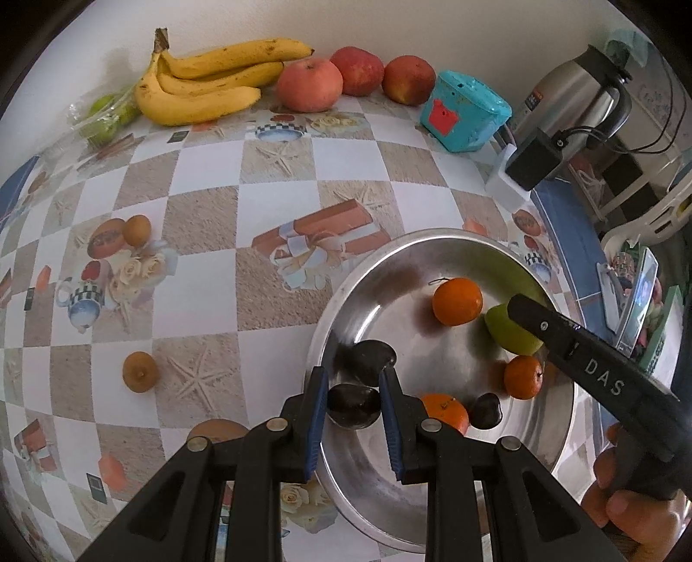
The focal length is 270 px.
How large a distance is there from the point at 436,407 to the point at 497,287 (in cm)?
12.3

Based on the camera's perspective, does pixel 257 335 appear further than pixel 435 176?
No

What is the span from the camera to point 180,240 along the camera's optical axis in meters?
0.171

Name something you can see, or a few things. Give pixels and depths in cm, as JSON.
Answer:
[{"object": "green apple", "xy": [510, 333], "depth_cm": 17.1}, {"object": "teal box", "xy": [465, 110], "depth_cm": 20.9}, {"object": "dark plum", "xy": [485, 411], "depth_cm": 15.8}, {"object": "steel bowl", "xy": [346, 311], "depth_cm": 15.3}]

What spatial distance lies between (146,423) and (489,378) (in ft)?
0.851

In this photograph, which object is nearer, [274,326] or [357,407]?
[357,407]

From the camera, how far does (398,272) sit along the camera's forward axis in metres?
0.177

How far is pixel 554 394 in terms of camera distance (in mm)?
181

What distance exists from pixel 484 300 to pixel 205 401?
0.226 meters

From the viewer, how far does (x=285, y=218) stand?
0.192m

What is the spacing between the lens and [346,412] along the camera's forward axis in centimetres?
11.4

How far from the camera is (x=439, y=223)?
0.725ft

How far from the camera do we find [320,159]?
0.217 m

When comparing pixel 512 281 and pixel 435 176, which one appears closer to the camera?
pixel 512 281

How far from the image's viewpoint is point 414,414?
0.088 metres

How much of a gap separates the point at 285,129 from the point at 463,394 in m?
0.293

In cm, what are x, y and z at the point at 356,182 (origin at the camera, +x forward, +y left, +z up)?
(21.6, -0.5, 10.7)

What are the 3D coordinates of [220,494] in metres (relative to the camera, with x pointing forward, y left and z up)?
(0.061, 0.041, -0.060)
